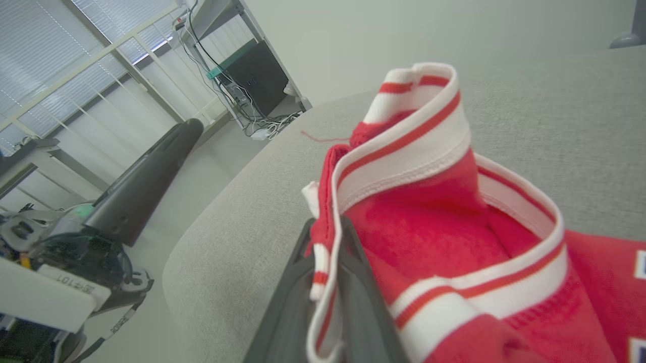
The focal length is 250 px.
When point (221, 340) and point (94, 24) are compared by distance to the camera, the closer is point (221, 340).
Measured point to point, point (115, 117) and point (237, 110) are 4.3ft apart.
Comparing how far point (84, 72) and point (544, 110) are from the camera, the nearer is point (544, 110).
